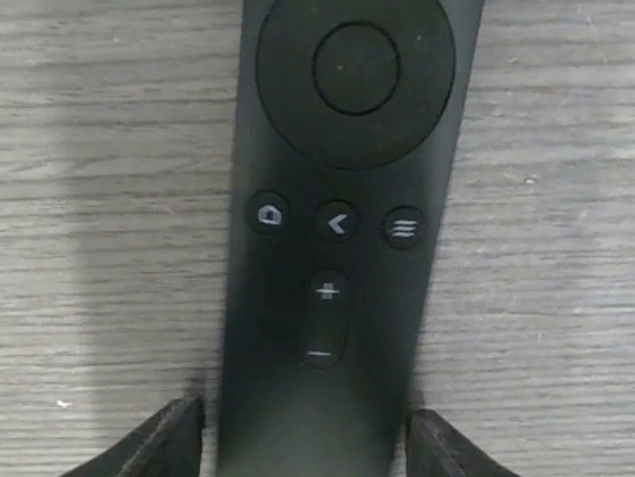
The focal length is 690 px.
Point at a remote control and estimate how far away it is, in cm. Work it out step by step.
Location: (345, 197)
Opposite edges: (227, 271), (429, 285)
Apparent size = √((429 - 227)² + (285 - 271)²) = 202 px
Real size ≈ 3.7 cm
Distance from the camera = focal length × real size / apparent size = 690 × 3.7 / 202 = 12.6 cm
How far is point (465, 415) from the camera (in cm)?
15.4
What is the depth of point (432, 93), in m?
0.112
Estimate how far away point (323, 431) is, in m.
0.143
